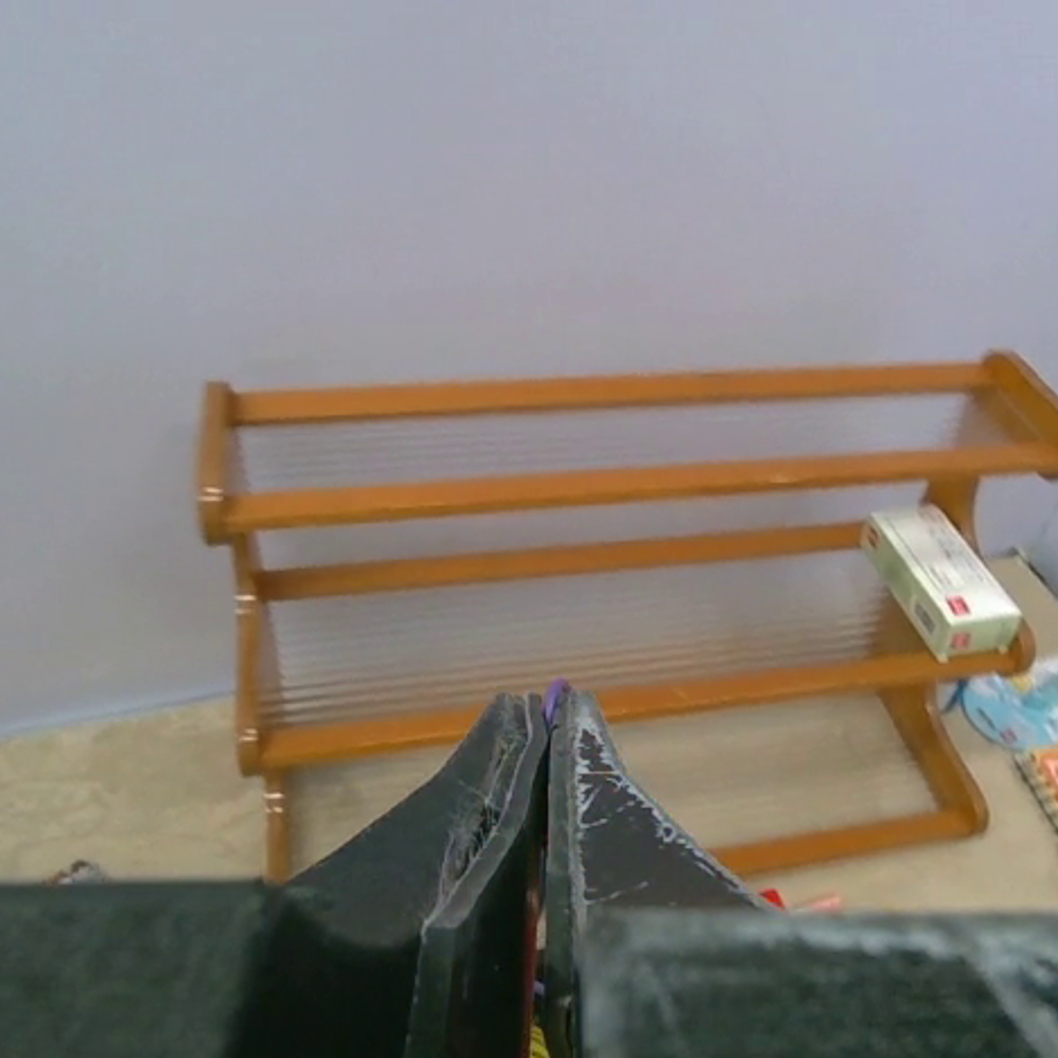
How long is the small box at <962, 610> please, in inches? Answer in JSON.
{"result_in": 4.5}
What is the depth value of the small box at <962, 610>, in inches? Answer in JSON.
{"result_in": 24.0}
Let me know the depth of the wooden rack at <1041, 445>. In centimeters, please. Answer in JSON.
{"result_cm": 57.5}
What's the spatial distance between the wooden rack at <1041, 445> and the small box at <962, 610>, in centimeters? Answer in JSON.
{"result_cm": 11.1}
